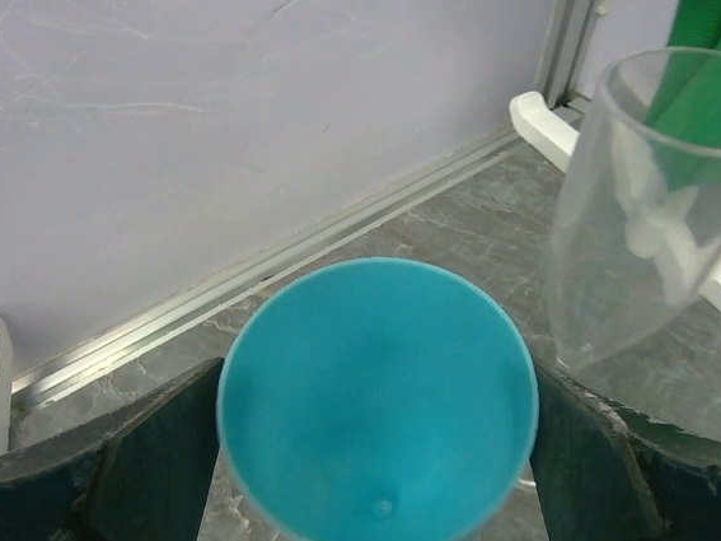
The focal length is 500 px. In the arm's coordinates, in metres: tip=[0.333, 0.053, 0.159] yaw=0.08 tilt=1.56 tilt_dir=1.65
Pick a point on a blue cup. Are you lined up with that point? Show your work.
Blue cup: pixel (378, 414)
Spot straight below the gripper: (369, 413)
Error right in the image ~ 0.003 m
Error up in the image ~ 0.002 m
Image right, in the arm's axes = (cos(yaw), sin(yaw)) = (cos(0.08), sin(0.08)) = (0.997, 0.080)
Image up, in the arm's axes = (-sin(yaw), cos(yaw)) = (-0.080, 0.997)
Move = error right * image right + error up * image up = 0.003 * (0.997, 0.080) + 0.002 * (-0.080, 0.997) = (0.003, 0.002) m
New position = tip + move = (0.333, 0.053) + (0.003, 0.002) = (0.336, 0.055) m
Length of the move = sqrt(0.003**2 + 0.002**2) = 0.004 m
Lined up (within 0.02 m)? 0.004 < 0.02, so yes
